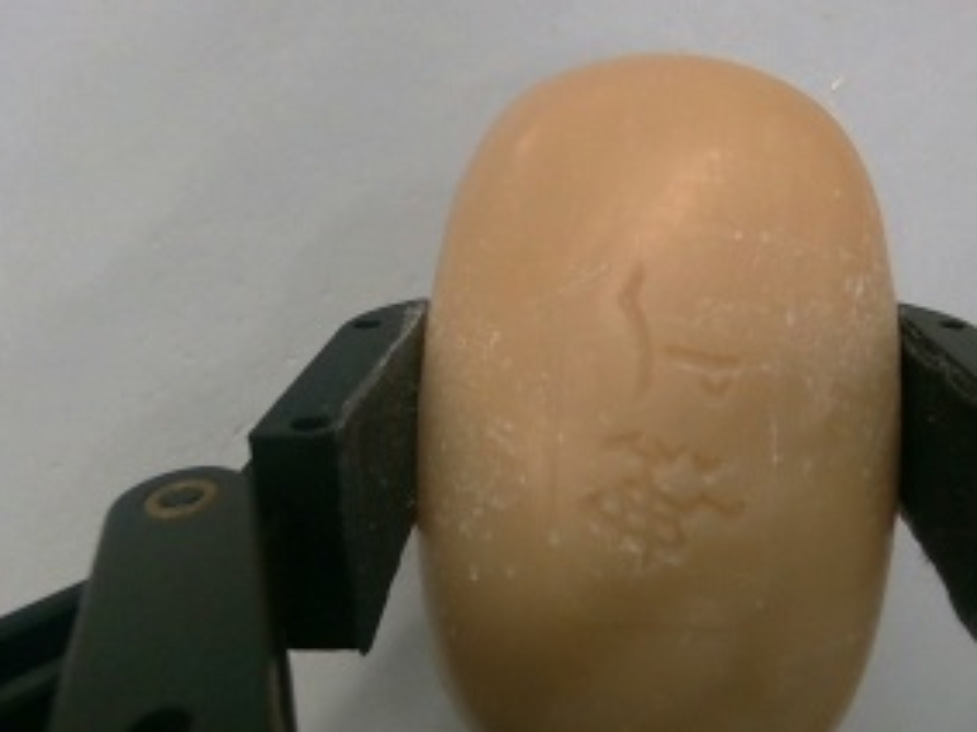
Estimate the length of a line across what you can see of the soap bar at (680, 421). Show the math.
Real size ≈ 5.8 cm
Edge pixels: (422, 421), (895, 421)
Size in pixels = 895 − 422 = 473 px
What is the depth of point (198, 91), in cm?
14.0
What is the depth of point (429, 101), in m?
0.14
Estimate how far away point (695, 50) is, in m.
0.14
